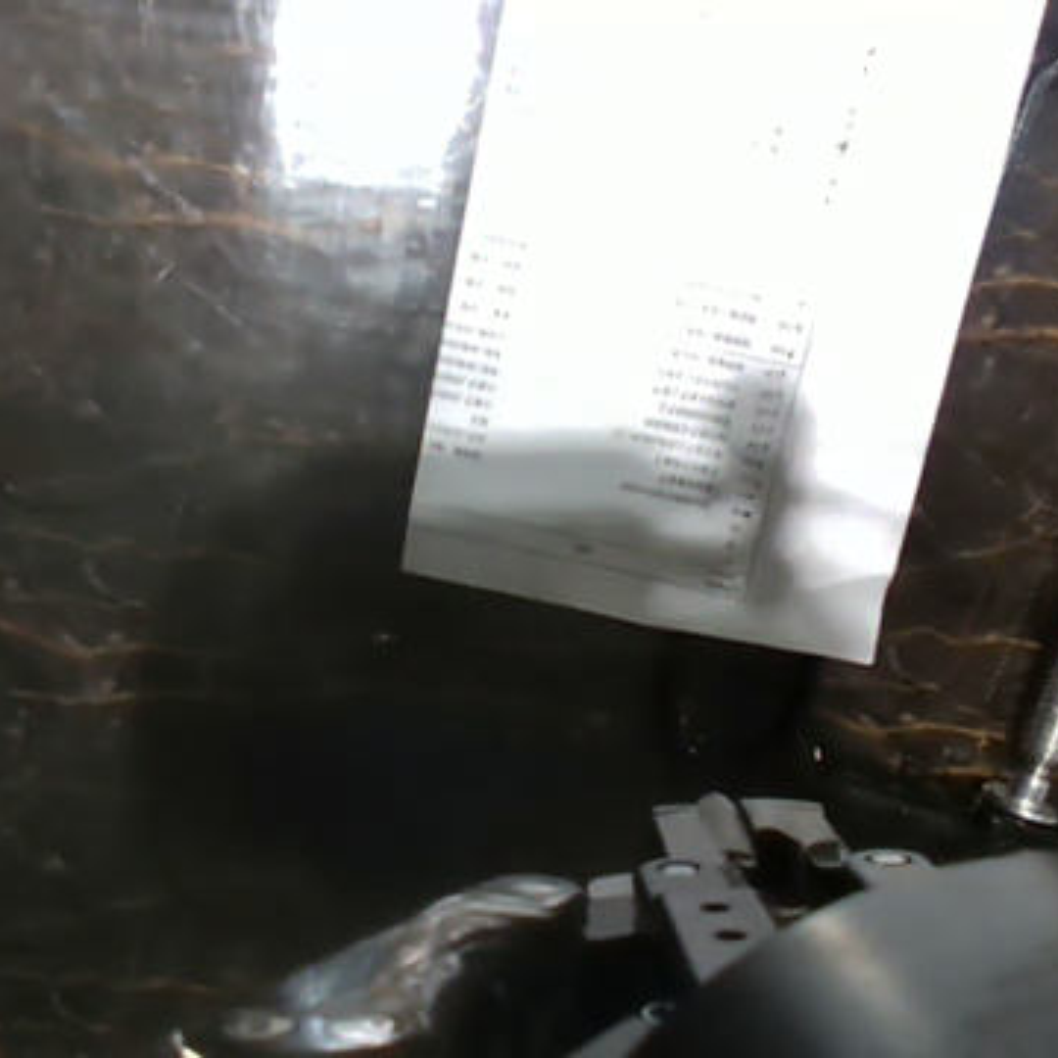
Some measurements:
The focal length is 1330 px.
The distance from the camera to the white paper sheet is 39.7 cm.
